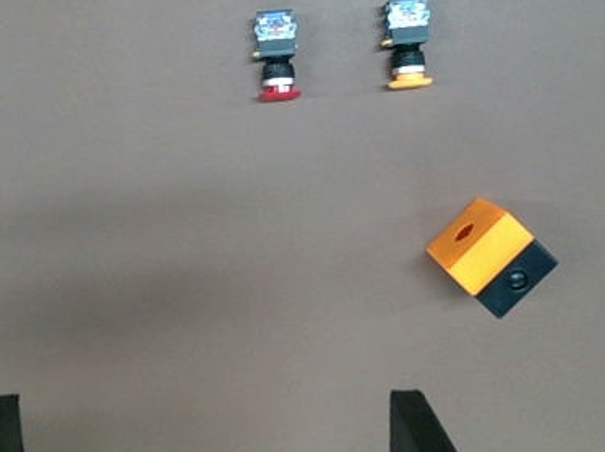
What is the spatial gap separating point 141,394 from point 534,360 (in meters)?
0.395

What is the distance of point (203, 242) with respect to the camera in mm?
609

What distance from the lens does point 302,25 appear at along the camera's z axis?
567 mm

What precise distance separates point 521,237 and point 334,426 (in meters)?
0.273

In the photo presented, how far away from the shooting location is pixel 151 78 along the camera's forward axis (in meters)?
0.569

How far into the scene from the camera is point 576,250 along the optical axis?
0.632 metres

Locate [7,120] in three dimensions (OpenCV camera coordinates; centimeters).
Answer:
(-28.2, -10.0, 57.0)

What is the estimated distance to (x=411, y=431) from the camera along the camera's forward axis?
13.6 centimetres

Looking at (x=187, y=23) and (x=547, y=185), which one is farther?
(x=547, y=185)

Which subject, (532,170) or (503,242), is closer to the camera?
(503,242)

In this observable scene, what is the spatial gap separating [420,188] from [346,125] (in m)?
0.094

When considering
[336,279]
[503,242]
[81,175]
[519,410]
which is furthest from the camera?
[519,410]

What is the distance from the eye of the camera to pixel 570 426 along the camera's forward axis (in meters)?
0.676

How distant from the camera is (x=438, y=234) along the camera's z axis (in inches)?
24.43

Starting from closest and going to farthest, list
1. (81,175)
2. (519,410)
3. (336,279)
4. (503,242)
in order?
(503,242), (81,175), (336,279), (519,410)

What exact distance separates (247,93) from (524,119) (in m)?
0.261

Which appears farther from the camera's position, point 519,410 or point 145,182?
point 519,410

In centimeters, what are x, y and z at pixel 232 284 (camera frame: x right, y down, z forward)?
(-7.0, 5.7, 62.1)

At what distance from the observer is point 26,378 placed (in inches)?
24.80

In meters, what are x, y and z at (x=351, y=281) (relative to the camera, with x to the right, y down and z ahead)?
(0.046, 0.053, 0.627)

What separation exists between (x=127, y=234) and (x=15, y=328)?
15.2 centimetres

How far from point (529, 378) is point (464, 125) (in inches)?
10.43

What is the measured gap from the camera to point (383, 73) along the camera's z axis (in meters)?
0.582
